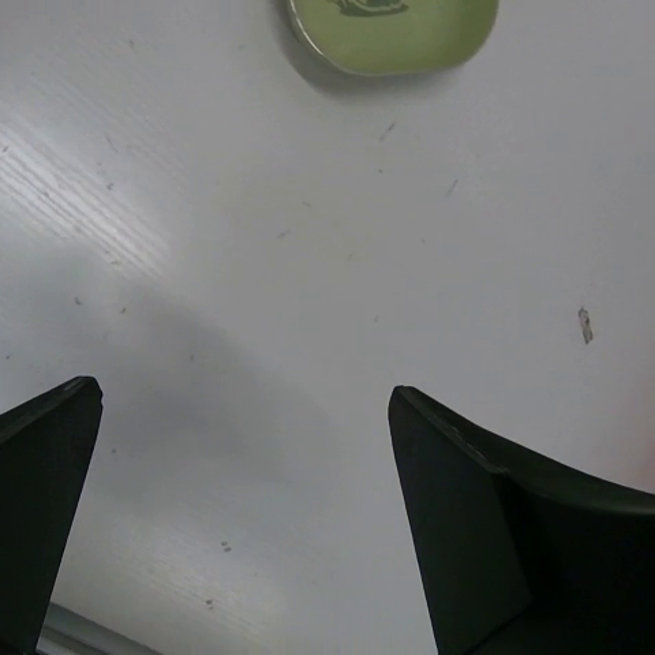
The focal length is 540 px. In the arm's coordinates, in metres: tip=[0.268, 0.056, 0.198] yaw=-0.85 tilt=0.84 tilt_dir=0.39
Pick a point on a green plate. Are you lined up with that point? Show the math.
Green plate: pixel (367, 37)
Going straight down, the gripper lands at: (148, 329)
Gap right in the picture ≈ 0.139 m
Gap up in the picture ≈ 0.185 m
Picture right, in the arm's axes = (cos(yaw), sin(yaw)) = (cos(-0.85), sin(-0.85)) = (0.660, -0.751)
Picture up, in the arm's axes = (-sin(yaw), cos(yaw)) = (0.751, 0.660)
Move = gap right · picture right + gap up · picture up = 0.139 · (0.660, -0.751) + 0.185 · (0.751, 0.660) = (0.231, 0.018) m
New position = tip + move = (0.268, 0.056) + (0.231, 0.018) = (0.499, 0.074) m
Distance to move = √(0.231² + 0.018²) = 0.232 m
Lined up (within 0.02 m)? 0.232 ≥ 0.02, so no
